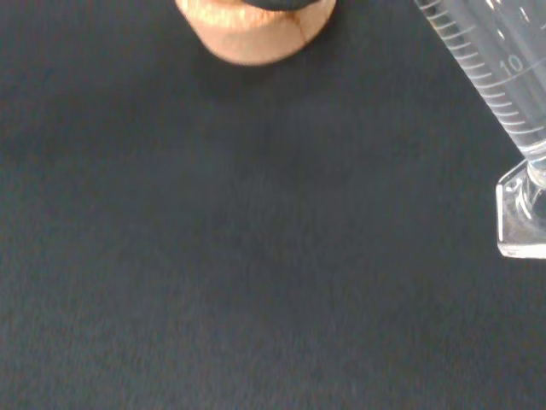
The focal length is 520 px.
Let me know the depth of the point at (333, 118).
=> ~24.7 cm.
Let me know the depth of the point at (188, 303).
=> ~23.8 cm.
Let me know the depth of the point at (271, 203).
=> ~24.2 cm.
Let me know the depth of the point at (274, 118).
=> ~25.5 cm.
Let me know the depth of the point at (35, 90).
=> ~30.0 cm.
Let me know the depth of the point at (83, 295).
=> ~25.4 cm.
